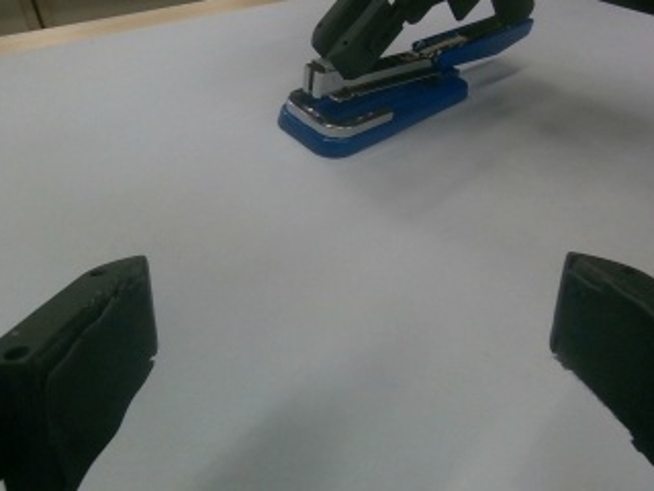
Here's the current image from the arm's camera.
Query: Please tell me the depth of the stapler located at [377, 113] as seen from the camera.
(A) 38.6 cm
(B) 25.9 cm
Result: B
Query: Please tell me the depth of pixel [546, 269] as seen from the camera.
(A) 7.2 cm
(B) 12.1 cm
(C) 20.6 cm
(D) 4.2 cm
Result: C
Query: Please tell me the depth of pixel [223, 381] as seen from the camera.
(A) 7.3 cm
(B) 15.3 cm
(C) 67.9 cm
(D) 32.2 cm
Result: B
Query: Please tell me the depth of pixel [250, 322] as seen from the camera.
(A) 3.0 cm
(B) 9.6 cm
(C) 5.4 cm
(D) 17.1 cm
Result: D
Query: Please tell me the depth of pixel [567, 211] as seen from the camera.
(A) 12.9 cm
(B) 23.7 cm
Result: B
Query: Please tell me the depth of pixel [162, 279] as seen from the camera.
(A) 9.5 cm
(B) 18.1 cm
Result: B
